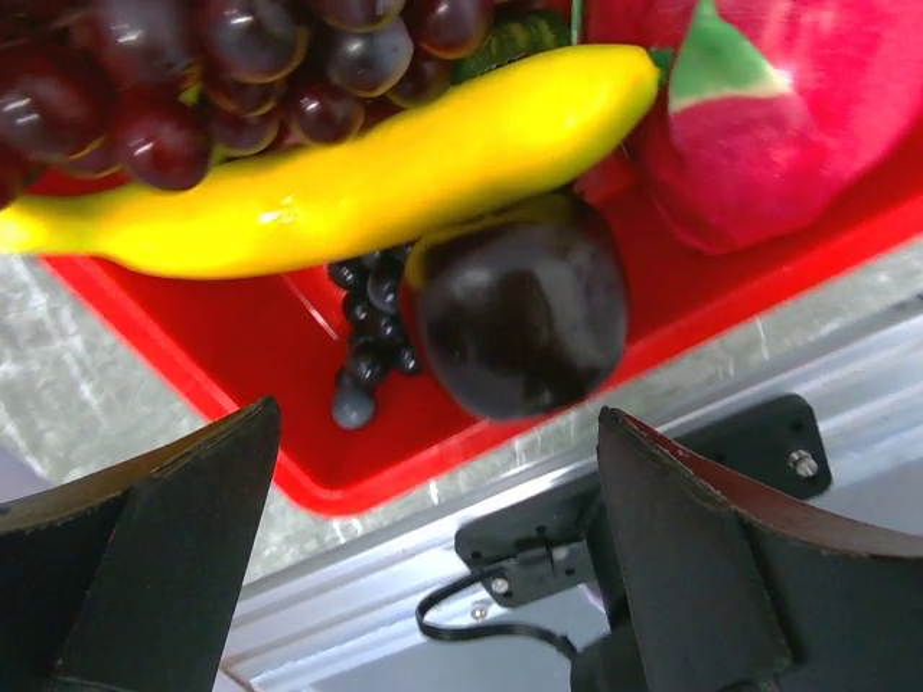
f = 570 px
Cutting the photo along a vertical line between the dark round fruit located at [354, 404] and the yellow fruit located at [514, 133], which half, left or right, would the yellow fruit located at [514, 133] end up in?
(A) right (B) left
(A)
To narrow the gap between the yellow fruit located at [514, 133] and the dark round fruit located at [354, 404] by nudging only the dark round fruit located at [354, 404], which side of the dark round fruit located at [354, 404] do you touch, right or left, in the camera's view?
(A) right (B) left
(B)
